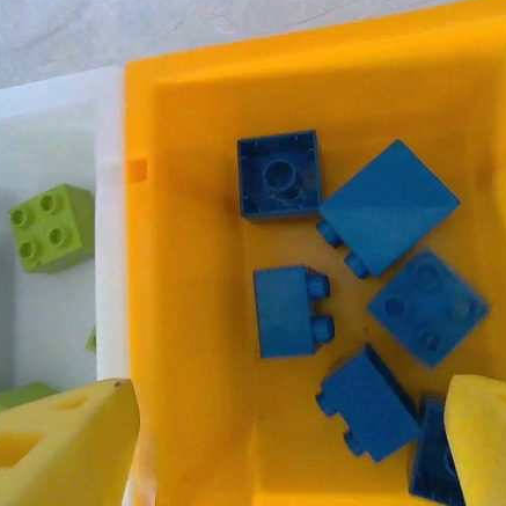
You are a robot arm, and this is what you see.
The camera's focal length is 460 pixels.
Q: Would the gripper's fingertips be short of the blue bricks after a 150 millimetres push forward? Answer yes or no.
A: No.
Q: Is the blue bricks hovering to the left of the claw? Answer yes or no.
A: No.
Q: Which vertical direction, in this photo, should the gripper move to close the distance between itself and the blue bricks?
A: Up.
